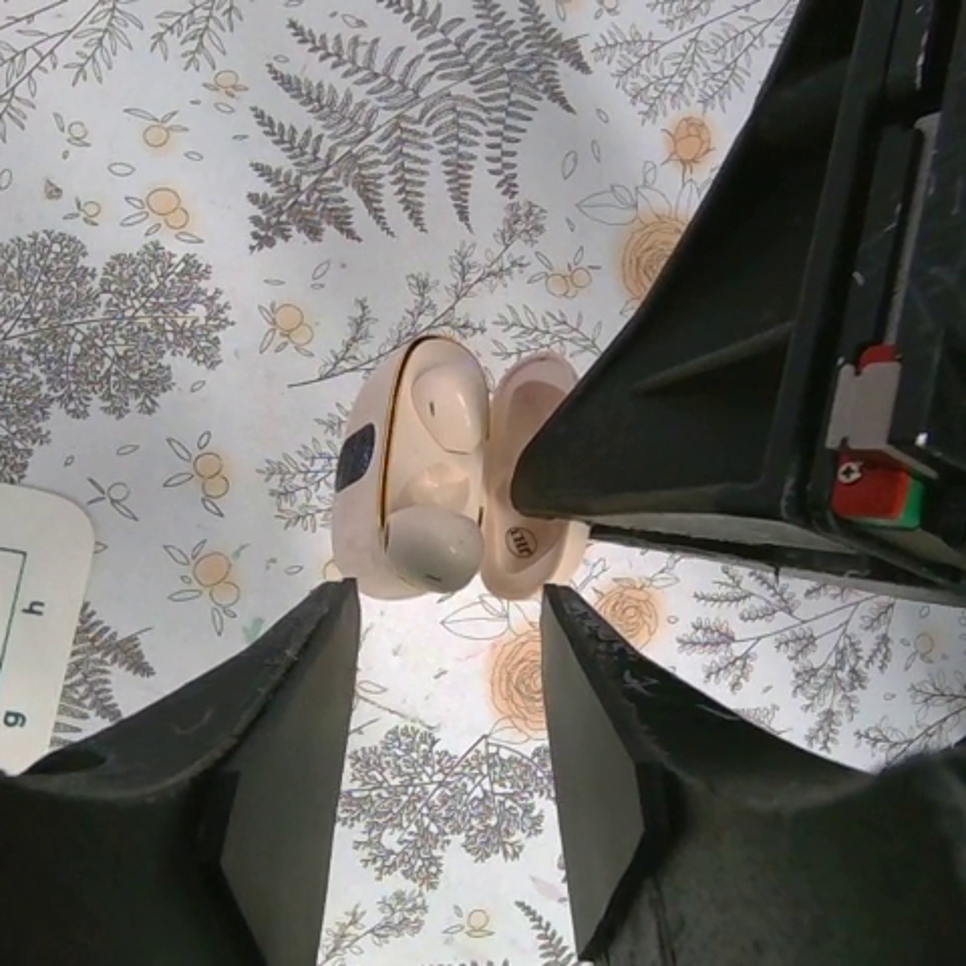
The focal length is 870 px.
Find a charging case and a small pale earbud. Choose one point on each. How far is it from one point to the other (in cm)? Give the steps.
Charging case: pixel (534, 548), depth: about 17.1 cm
Small pale earbud: pixel (433, 542), depth: about 15.7 cm
Difference across the image: about 2.0 cm
Depth difference = 17.1 - 15.7 = 1.4 cm
Total distance = sqrt(difference across the image^2 + depth difference^2) = sqrt(2.0^2 + 1.4^2) = 2.4 cm
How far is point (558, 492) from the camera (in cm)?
15.6
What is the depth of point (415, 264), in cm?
32.8
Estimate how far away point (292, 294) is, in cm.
31.7
